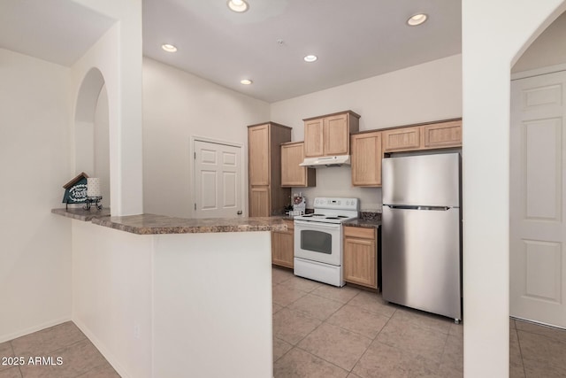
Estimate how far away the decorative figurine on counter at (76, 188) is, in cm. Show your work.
Endpoints: (82, 172), (81, 203)
True size ~ 30.7 cm
Size in pixels = sqrt((82 - 81)**2 + (203 - 172)**2) = 31 px
Focal length ~ 250 px
Distance = focal length * true size / size in pixels = 250 * 30.7 / 31 = 247.6 cm
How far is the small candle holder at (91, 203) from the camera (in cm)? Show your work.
Endpoints: (84, 206), (102, 206)
True size ~ 16.8 cm
Size in pixels = 102 - 84 = 18 px
Distance = focal length * true size / size in pixels = 250 * 16.8 / 18 = 233.3 cm
